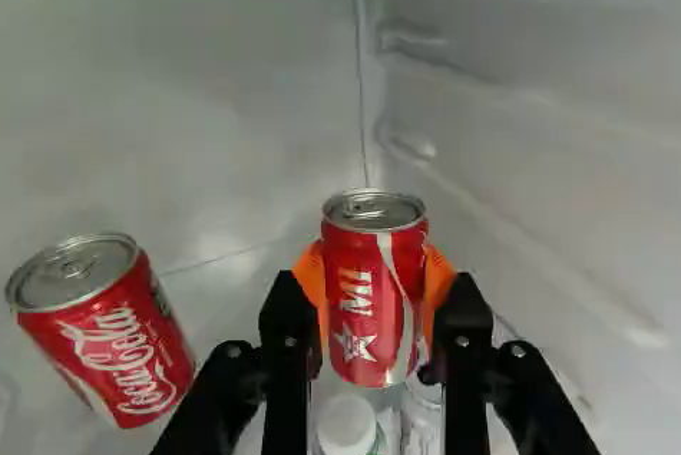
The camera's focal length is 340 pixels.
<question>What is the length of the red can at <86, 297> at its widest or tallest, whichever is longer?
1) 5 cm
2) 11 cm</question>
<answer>2) 11 cm</answer>
